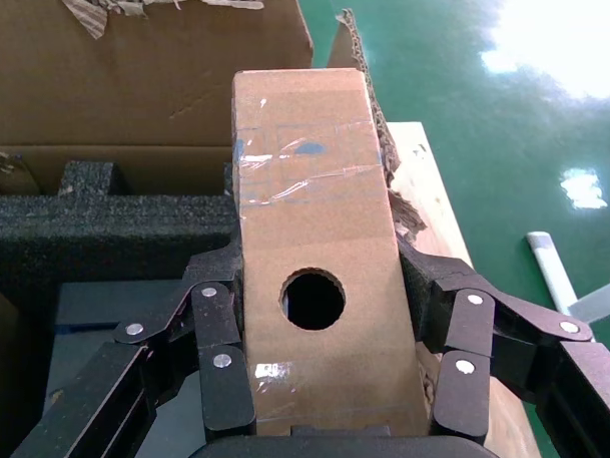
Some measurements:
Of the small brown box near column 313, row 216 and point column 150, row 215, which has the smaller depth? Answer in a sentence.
The nearer one is the small brown box near column 313, row 216.
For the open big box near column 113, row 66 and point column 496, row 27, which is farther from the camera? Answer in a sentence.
Point column 496, row 27 is farther.
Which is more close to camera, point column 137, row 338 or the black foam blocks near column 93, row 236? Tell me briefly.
Point column 137, row 338, by the look of it.
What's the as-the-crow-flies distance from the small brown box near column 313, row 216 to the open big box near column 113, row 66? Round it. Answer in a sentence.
The distance is about 25 centimetres.
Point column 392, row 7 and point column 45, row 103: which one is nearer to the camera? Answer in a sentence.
It's point column 45, row 103.
